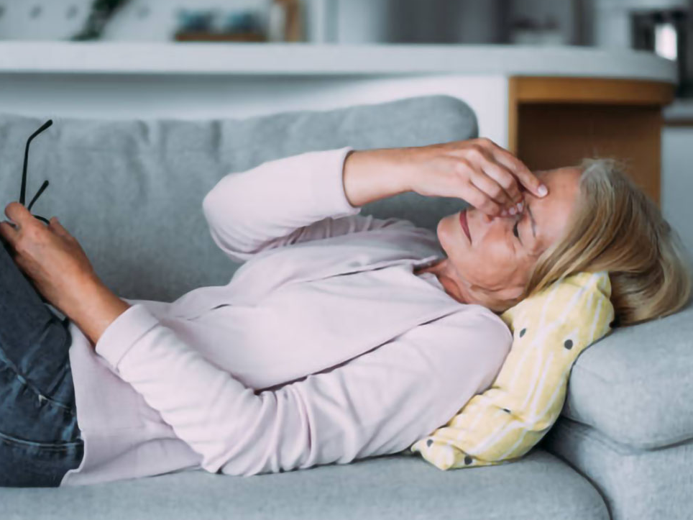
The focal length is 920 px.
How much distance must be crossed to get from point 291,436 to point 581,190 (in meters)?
0.53

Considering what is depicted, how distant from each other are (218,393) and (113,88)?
1.25 meters

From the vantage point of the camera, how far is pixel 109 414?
47.1 inches

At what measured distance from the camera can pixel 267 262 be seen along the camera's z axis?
144 cm

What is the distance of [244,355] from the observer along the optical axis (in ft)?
4.23

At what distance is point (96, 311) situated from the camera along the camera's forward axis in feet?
4.05

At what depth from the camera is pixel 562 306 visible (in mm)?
1241

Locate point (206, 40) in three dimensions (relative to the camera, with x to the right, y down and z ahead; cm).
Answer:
(-50, -79, 331)

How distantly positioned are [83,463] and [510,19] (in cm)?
356

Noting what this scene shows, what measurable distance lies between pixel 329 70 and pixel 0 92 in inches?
30.8

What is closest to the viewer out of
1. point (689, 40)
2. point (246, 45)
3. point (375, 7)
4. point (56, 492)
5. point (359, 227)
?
point (56, 492)

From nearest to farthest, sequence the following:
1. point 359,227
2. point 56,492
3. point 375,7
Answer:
1. point 56,492
2. point 359,227
3. point 375,7

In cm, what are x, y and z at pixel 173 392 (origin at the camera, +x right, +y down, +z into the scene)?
(-22, 17, 116)

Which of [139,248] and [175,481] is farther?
[139,248]

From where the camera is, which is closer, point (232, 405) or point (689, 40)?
point (232, 405)

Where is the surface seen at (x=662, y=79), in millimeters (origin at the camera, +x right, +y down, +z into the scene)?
(788, -450, 2305)

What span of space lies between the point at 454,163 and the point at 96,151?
749 millimetres

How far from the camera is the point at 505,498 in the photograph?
1.12 metres

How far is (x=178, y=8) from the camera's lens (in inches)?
132

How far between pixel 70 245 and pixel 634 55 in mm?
1499

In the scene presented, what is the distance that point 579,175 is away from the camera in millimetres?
1339

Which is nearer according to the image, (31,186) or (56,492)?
(56,492)

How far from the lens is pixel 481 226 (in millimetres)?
1357
